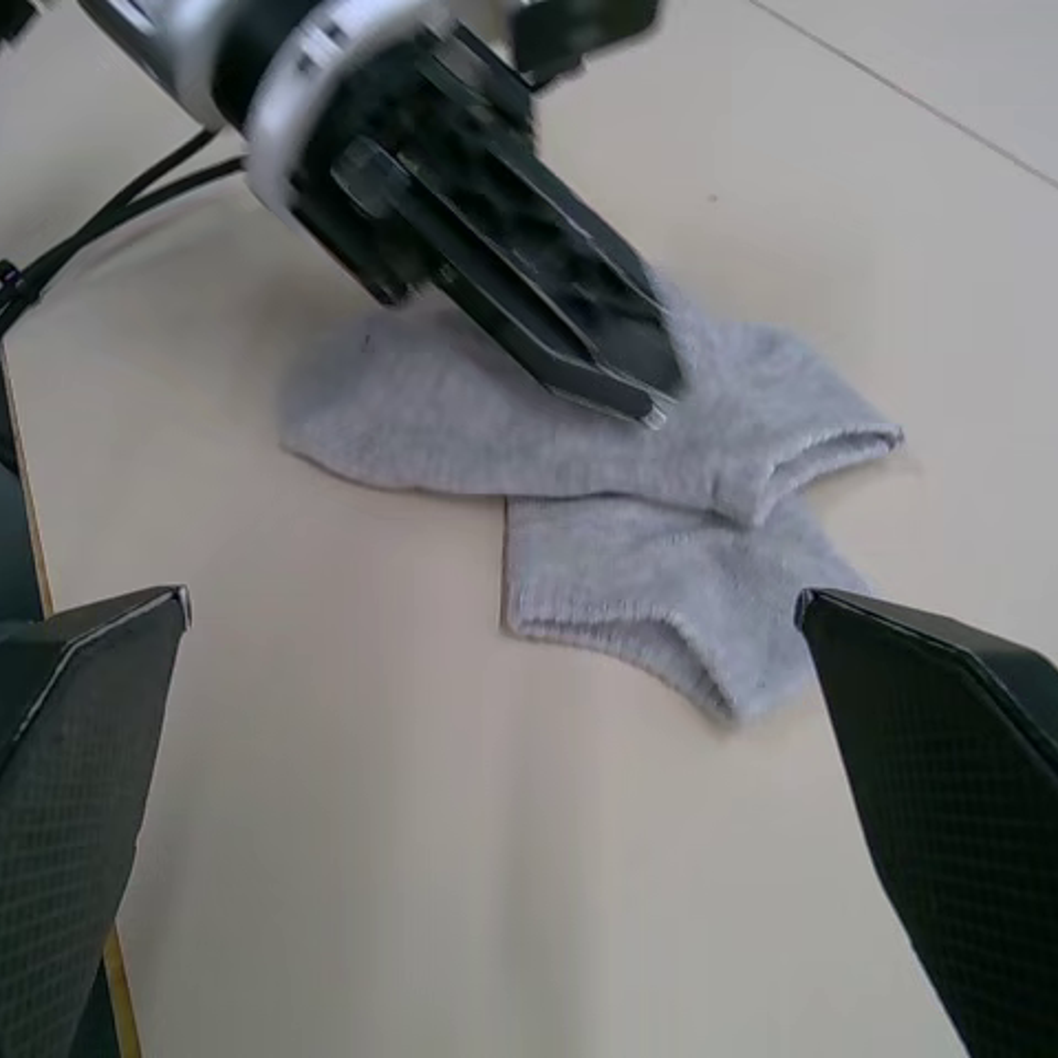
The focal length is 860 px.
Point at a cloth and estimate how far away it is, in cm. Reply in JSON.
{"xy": [666, 545], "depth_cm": 22.4}
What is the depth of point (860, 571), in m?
0.21
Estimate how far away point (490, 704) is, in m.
0.21
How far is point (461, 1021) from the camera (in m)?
0.17
